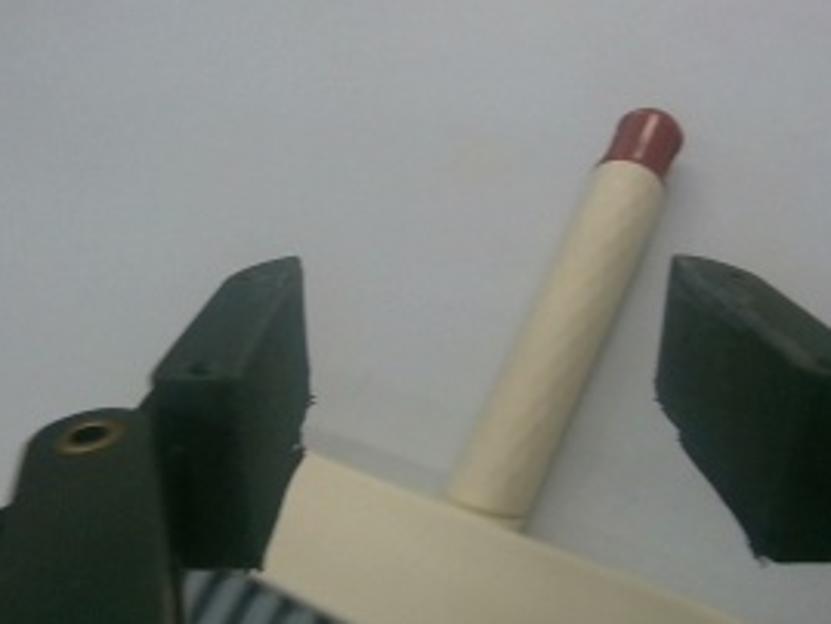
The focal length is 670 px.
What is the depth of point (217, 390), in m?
0.071
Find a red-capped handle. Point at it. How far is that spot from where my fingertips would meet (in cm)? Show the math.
Where the fingertips would meet: pixel (490, 350), depth: about 11.2 cm
Red-capped handle: pixel (641, 134), depth: about 21.4 cm
Ahead = object depth - fingertip depth = 21.4 - 11.2 = 10.2 cm
Right of the fingertips: about 5.6 cm
Down from the fingertips: about -6.3 cm
Straight-line distance = sqrt(ahead^2 + right^2 + down^2) = sqrt(10.2^2 + 5.6^2 + (-6.3)^2) = 13.2 cm
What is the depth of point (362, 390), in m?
0.198
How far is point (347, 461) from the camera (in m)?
0.185
